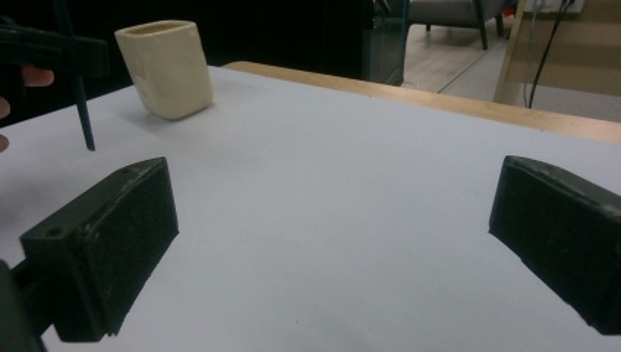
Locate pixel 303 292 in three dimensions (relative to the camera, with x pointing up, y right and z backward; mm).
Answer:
(-72, -4, -197)

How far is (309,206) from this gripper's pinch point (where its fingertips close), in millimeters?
151

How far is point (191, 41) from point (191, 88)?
0.187 ft

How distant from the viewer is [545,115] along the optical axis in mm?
394

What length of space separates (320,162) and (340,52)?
53.68 inches

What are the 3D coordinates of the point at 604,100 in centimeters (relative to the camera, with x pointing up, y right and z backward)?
(43.7, 171.0, -184.0)

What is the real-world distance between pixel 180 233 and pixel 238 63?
536 mm

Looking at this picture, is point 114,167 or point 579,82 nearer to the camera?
point 114,167

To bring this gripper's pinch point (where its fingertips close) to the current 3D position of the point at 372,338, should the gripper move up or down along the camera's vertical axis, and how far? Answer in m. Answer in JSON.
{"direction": "down", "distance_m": 0.080}

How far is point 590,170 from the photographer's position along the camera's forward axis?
26.7cm

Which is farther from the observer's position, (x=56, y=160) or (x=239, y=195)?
(x=56, y=160)

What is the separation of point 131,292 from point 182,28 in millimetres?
383

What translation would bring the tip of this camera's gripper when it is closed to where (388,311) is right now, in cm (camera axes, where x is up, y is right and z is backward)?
(-7.1, 3.6, -6.9)

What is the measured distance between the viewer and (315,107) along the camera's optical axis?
0.422 metres

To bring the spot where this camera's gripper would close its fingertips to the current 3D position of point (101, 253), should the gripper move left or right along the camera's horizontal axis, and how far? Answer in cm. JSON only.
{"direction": "left", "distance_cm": 4.8}

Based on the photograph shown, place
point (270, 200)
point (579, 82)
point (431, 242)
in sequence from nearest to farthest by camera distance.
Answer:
point (431, 242) → point (270, 200) → point (579, 82)

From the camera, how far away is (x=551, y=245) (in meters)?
0.073

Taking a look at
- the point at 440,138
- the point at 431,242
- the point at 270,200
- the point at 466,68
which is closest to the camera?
the point at 431,242

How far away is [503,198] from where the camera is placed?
0.277 feet

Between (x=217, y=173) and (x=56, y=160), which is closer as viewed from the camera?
(x=217, y=173)

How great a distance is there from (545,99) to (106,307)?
7.573ft

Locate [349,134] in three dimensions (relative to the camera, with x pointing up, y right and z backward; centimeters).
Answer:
(4.6, 4.4, -35.7)

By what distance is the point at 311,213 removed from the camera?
0.837ft

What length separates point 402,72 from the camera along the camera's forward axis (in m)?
2.200

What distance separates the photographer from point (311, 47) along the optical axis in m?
1.468

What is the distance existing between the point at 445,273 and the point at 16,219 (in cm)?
35.2

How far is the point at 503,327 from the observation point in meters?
0.168
